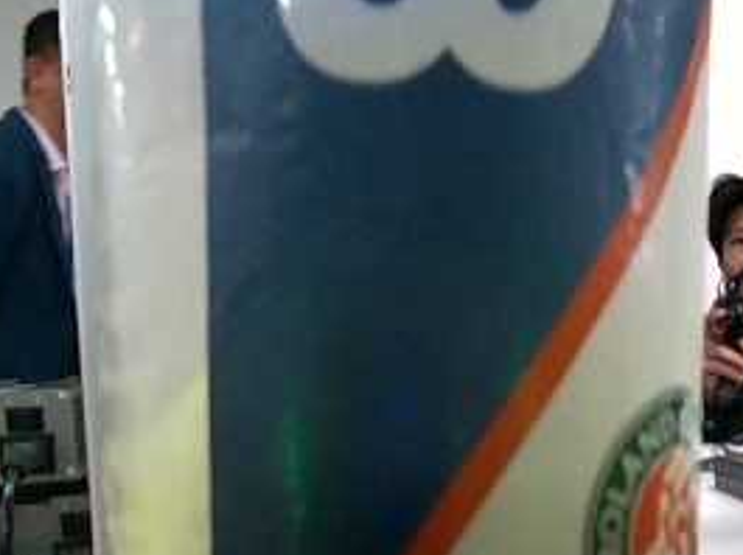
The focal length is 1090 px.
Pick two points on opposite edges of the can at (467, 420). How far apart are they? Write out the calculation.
Actual size: about 6.5 cm
Opposite edges: (91, 420), (696, 420)
Size in the image = 696 - 91 = 605 px
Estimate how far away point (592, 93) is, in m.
0.103
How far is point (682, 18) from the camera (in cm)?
11.0
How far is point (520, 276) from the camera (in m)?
0.103
